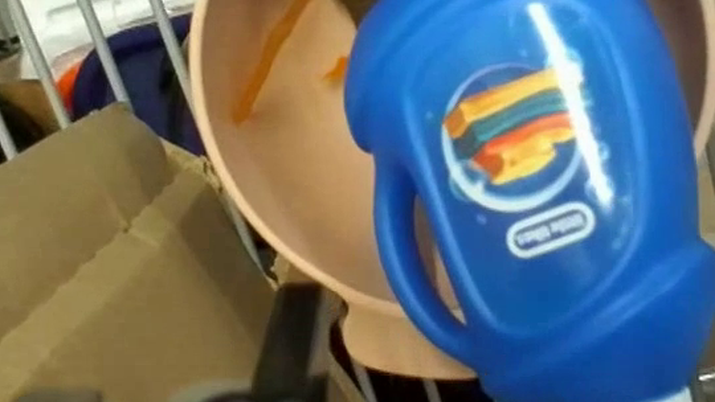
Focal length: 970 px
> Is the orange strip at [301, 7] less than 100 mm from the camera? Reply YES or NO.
NO
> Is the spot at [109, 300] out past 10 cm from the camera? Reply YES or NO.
YES
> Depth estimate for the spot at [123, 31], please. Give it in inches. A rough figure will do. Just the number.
27
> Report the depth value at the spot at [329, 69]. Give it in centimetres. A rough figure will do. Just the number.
26
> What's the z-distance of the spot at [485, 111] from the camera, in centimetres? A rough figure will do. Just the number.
20
